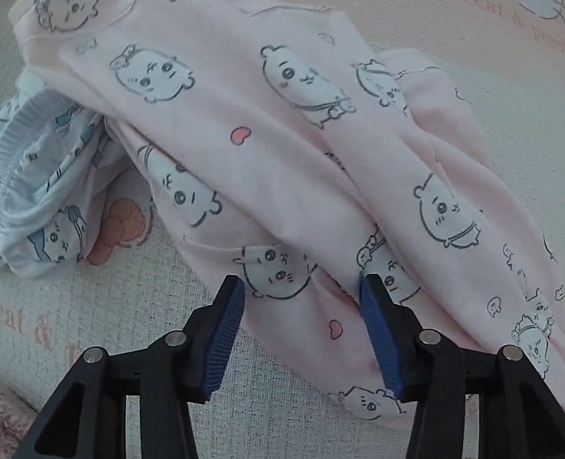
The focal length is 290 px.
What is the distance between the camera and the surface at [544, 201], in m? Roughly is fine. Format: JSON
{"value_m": 0.18}

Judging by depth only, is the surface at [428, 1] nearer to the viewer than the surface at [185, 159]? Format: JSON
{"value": false}

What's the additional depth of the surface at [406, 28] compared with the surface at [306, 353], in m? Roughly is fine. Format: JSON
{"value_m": 0.09}

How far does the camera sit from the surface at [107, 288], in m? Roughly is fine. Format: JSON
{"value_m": 0.16}

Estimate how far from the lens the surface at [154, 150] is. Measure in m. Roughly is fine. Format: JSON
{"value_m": 0.11}

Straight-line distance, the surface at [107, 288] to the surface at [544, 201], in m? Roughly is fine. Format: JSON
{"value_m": 0.34}

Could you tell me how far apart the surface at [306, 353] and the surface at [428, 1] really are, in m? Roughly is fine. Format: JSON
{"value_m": 0.38}

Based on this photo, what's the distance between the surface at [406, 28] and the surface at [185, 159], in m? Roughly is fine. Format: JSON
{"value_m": 0.26}

